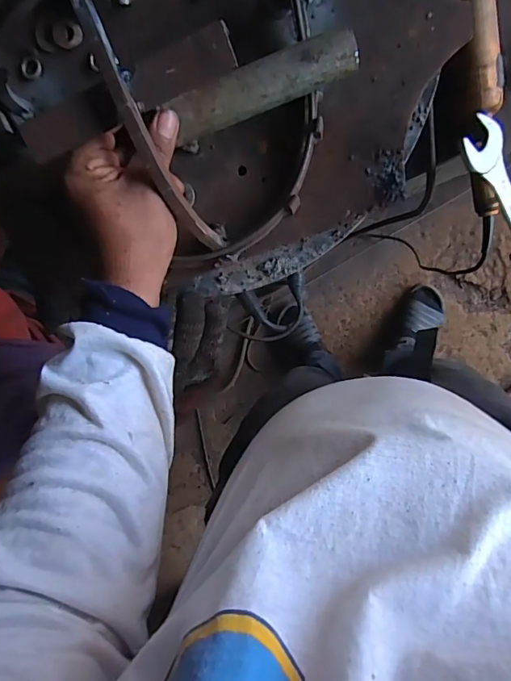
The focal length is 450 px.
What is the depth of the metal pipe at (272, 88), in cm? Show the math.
Opposite edges: (179, 119), (357, 45)
True span ≈ 13.8 cm
Span in pixels = √((357 - 179)² + (119 - 45)²) = 193 px
Distance = focal length · true span / span in pixels = 450 · 13.8 / 193 = 32.2 cm
